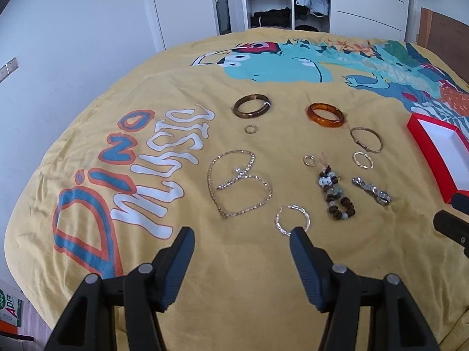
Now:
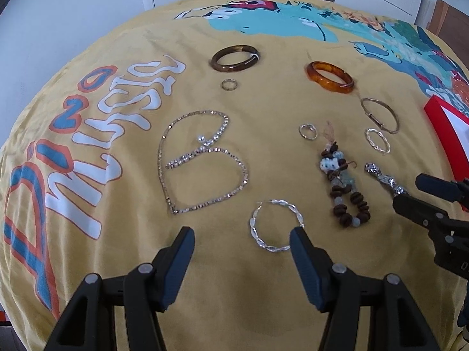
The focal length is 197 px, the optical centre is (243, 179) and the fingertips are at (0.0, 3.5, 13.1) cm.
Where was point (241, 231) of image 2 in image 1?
[270, 226]
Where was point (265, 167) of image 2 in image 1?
[282, 186]
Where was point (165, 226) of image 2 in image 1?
[220, 226]
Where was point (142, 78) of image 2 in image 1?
[181, 123]
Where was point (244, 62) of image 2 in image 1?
[259, 110]
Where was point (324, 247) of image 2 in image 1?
[323, 243]
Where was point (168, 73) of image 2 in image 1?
[203, 120]
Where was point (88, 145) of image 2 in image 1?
[148, 174]
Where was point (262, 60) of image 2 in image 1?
[273, 107]
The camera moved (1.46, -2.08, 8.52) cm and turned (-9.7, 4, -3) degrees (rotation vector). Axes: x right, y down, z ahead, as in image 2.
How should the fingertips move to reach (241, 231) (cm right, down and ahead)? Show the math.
Match in image 1: (270, 226)
Lens distortion: small
With the camera's turn undone = (270, 226) rotated by (9.7, -4, 3) degrees = (254, 193)
Shift in y = 193 - 231 = -38 px
Pixels from centre = 193 - 179 = 14 px
Depth = (focal length * move down - pixels from centre * move ahead) / shift = (197 * (-2.08) - 14 * 8.52) / (-38) = (-409.76 - 119.28) / (-38) = -529.04 / (-38) = 13.9 cm
Right of the camera = (x - centre x) * depth / focal length = (241 - 243) * 13.9 / 197 = -0.1 cm
Down from the camera = (y - centre y) * depth / focal length = (231 - 179) * 13.9 / 197 = 3.7 cm
Offset = (right, down, depth) - fingertips = (-0.1, 3.7, 13.9) - (0.0, 3.5, 13.1) = (-0.1, 0.2, 0.8) cm
If I closed now, would that point be between the fingertips? maybe
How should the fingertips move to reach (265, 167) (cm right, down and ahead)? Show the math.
Match in image 1: (282, 186)
Lens distortion: small
With the camera's turn undone = (282, 186) rotated by (9.7, -4, 3) degrees = (269, 154)
Shift in y = 154 - 167 = -13 px
Pixels from centre = 154 - 179 = -25 px
Depth = (focal length * move down - pixels from centre * move ahead) / shift = (197 * (-2.08) - (-25) * 8.52) / (-13) = (-409.76 - (-213)) / (-13) = -196.76 / (-13) = 15.1 cm
Right of the camera = (x - centre x) * depth / focal length = (265 - 243) * 15.1 / 197 = 1.7 cm
Down from the camera = (y - centre y) * depth / focal length = (167 - 179) * 15.1 / 197 = -0.9 cm
Offset = (right, down, depth) - fingertips = (1.7, -0.9, 15.1) - (0.0, 3.5, 13.1) = (1.7, -4.4, 2.0) cm
If I closed now, would that point be between the fingertips? no
